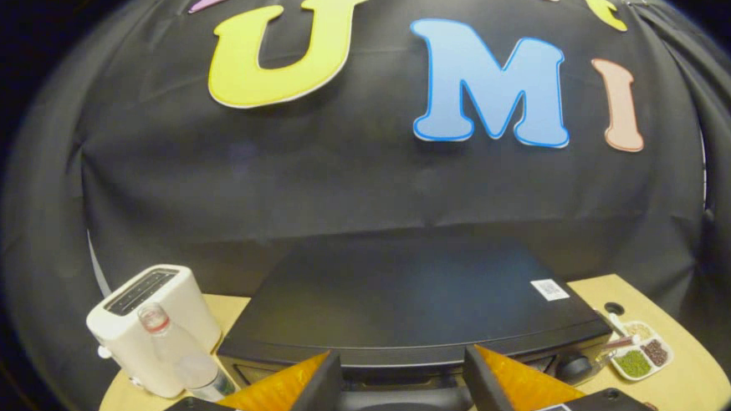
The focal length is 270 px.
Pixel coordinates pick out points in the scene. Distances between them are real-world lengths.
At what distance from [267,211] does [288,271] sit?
0.773 ft

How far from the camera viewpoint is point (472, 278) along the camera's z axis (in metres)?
0.249

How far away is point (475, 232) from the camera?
497mm

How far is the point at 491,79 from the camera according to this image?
1.385ft

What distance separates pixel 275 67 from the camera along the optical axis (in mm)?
419

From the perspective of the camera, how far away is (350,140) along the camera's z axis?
459 mm

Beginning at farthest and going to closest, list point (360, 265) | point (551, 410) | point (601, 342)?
point (360, 265), point (601, 342), point (551, 410)

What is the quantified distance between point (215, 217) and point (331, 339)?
0.450 metres

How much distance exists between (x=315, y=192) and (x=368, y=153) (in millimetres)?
124

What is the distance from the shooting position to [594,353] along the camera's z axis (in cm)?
13.1

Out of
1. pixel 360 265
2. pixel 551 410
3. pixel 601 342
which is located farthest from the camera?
pixel 360 265

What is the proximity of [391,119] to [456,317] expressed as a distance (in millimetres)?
379

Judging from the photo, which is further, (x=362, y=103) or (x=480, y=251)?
(x=362, y=103)

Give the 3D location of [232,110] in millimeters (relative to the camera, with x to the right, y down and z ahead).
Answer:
(-255, -211, 437)

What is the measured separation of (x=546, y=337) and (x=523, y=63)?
0.560m

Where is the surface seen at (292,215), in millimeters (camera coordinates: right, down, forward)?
(-140, 18, 497)

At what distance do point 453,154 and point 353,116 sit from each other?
19.5 cm

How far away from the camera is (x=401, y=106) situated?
0.441 meters

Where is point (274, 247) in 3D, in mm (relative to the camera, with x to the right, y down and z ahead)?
(-189, 94, 523)

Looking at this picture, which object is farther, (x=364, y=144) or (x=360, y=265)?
(x=364, y=144)

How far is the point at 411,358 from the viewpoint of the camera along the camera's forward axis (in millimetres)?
147

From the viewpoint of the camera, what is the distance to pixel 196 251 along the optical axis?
20.93 inches

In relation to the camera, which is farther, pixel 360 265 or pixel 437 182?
pixel 437 182
